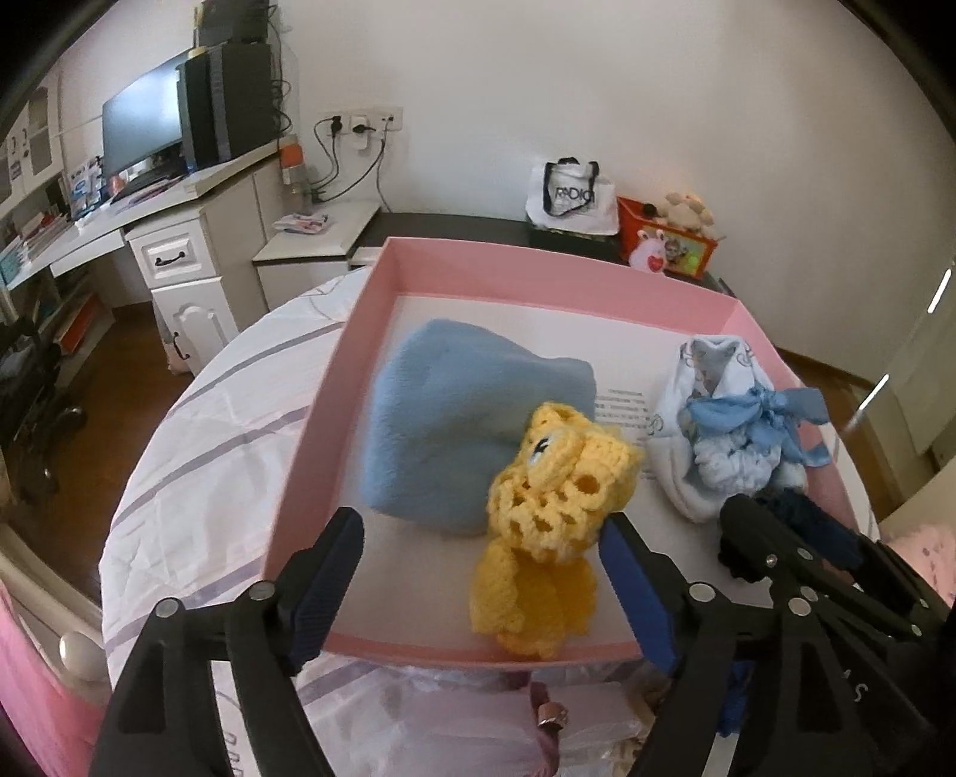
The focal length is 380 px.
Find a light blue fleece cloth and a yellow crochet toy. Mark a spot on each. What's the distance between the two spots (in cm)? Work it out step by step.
Light blue fleece cloth: at (456, 397), depth ≈ 17.7 cm
Yellow crochet toy: at (572, 473), depth ≈ 15.4 cm
Difference in the image plane ≈ 6.0 cm
Depth difference = 17.7 - 15.4 = 2.3 cm
Straight-line distance = sqrt(difference in the image plane^2 + depth difference^2) = sqrt(6.0^2 + 2.3^2) = 6.4 cm
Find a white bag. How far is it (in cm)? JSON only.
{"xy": [569, 195], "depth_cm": 108.5}
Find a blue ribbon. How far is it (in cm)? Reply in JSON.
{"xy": [768, 413], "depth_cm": 17.3}
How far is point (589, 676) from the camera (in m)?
0.151
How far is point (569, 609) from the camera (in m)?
0.157
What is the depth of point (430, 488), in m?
0.171
